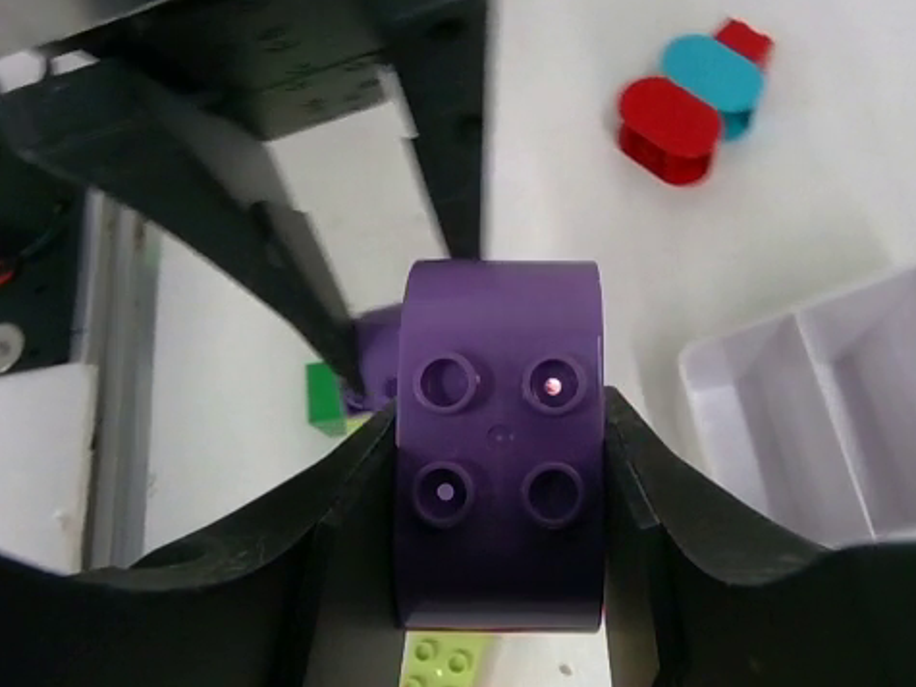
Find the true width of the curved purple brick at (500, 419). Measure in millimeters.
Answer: Approx. 31 mm.
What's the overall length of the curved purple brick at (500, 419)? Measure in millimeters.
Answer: Approx. 58 mm.
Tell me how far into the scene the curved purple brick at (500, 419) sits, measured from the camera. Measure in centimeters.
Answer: Approx. 11.5 cm.
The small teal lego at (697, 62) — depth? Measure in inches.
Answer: Approx. 16.9 in.
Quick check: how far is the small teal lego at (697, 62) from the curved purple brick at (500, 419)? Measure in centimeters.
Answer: Approx. 36.3 cm.
